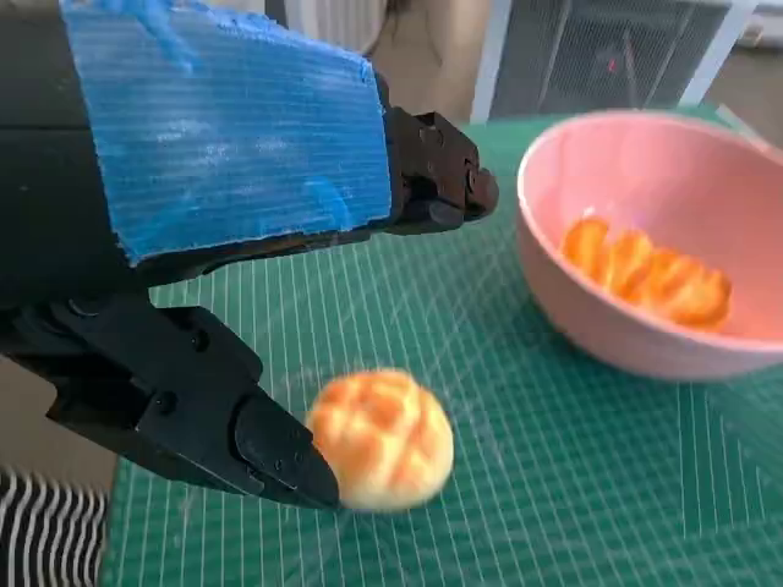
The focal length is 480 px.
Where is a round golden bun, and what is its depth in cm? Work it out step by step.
Position in the image: (381, 437)
Opposite edges: (354, 372), (416, 505)
Apparent size = √((416 − 354)² + (505 − 372)²) = 147 px
True size ≈ 7.4 cm
Depth = focal length × true size / apparent size = 480 × 7.4 / 147 = 24.2 cm
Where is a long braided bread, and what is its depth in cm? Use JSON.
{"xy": [646, 272], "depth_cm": 26.7}
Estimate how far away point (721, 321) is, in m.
0.256
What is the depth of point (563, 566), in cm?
23.9
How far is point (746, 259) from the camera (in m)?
0.312
